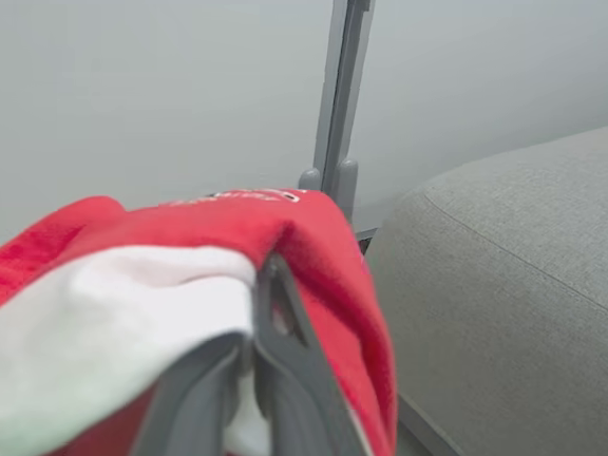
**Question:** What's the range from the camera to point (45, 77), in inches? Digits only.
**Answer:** 20

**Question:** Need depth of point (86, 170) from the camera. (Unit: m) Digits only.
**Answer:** 0.58

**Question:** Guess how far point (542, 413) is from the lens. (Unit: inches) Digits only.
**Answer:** 18

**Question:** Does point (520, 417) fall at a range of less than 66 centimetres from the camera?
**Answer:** yep

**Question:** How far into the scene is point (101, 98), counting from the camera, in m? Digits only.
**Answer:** 0.55

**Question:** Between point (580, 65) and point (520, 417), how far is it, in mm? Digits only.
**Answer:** 927

